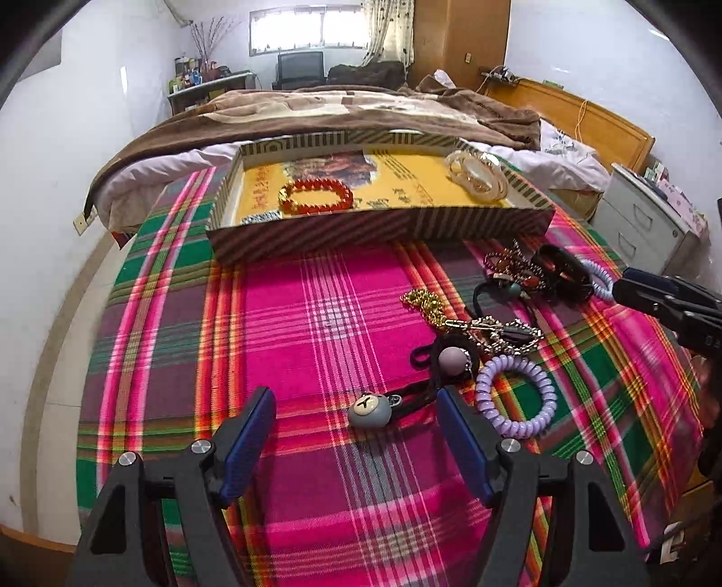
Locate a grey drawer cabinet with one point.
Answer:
[650, 221]

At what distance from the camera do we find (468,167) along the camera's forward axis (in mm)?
268

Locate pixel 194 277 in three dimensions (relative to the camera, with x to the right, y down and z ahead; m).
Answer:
(-0.125, -0.029, 0.185)

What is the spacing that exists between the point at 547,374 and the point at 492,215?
0.141 metres

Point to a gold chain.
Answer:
[424, 305]

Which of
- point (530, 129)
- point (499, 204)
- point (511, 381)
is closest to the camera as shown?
point (511, 381)

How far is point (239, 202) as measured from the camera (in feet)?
0.835

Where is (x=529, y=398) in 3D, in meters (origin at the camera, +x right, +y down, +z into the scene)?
(0.100, 0.048, 0.134)

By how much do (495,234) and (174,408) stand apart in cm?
28.5

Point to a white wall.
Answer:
(54, 181)

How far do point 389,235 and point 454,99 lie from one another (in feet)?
5.798

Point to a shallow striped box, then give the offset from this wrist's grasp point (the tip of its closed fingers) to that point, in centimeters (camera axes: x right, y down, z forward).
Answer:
(384, 228), offset (2.0, -10.0, 6.8)

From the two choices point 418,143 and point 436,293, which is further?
point 418,143

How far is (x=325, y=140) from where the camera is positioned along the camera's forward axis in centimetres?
32.8

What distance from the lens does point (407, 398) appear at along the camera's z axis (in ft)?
0.442

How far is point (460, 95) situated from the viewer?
1.264m

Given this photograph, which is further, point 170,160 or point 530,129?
point 530,129

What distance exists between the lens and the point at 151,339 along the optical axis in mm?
148

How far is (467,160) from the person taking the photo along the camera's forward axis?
265mm

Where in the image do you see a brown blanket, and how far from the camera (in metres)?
(339, 109), 0.830 metres

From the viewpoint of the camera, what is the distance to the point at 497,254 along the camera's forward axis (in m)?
0.214

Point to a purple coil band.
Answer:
(517, 402)

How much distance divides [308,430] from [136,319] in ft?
0.501
